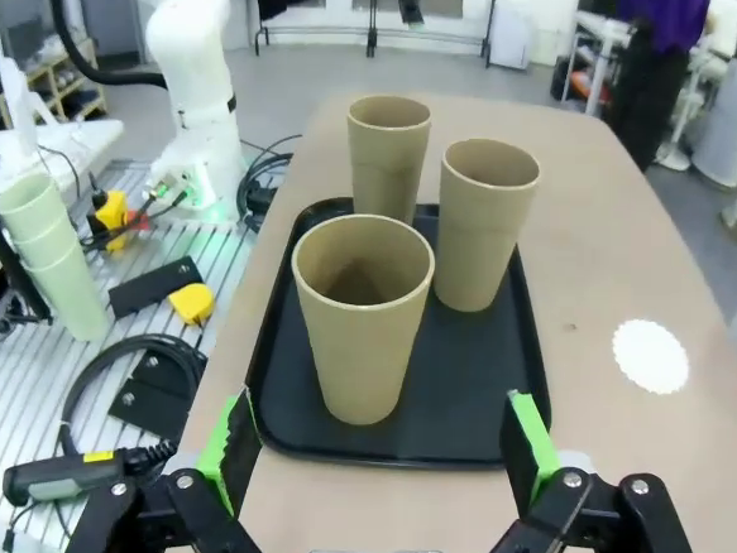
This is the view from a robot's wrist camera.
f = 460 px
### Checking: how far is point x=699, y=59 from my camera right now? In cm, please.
197.0 cm.

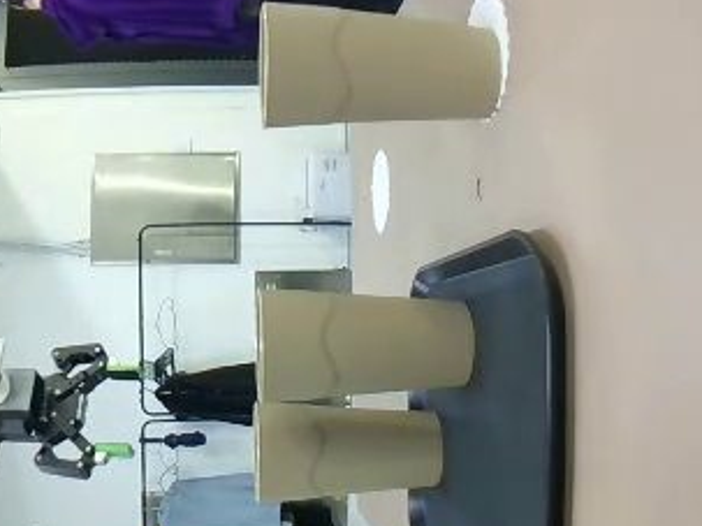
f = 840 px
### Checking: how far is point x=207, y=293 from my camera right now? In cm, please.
424.2 cm.

